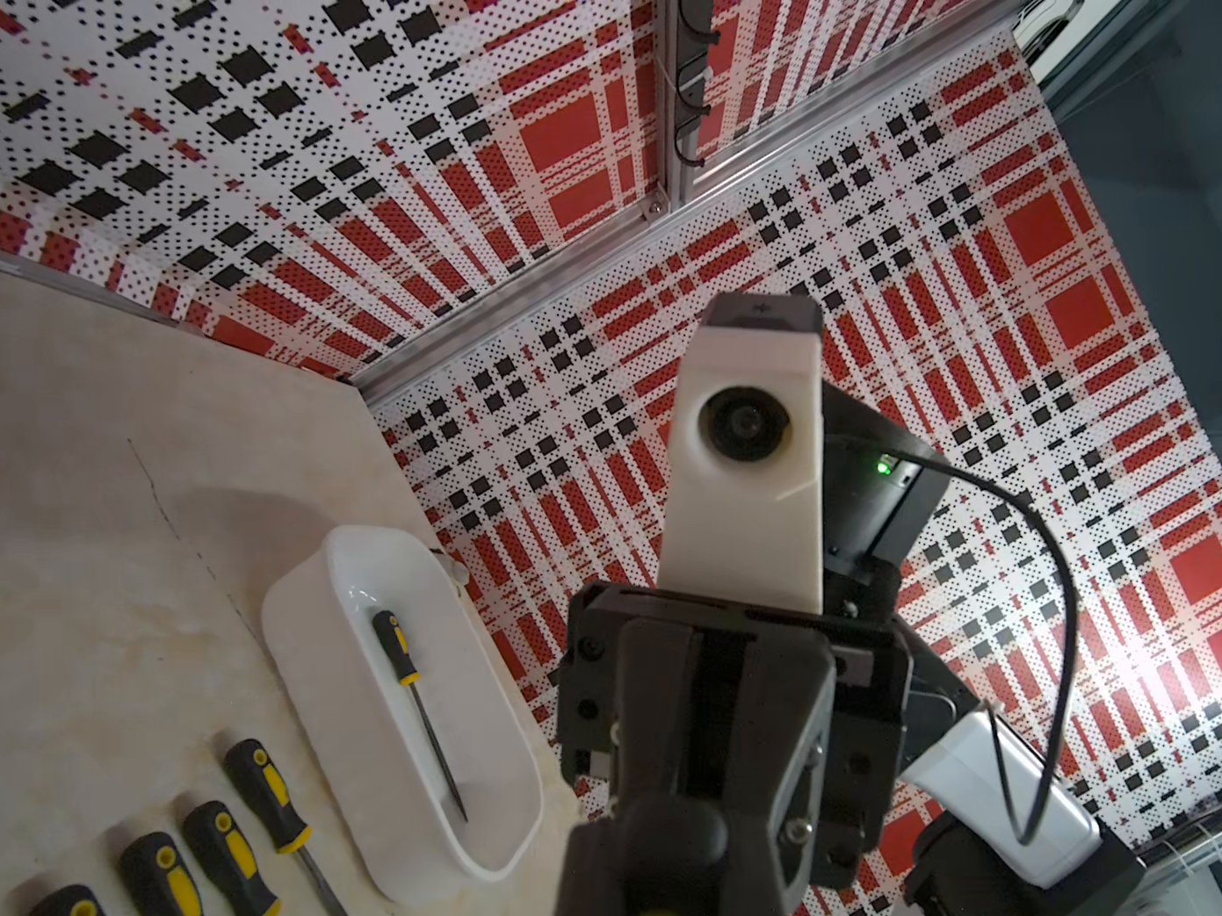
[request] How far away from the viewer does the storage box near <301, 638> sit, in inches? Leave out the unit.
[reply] 14.7
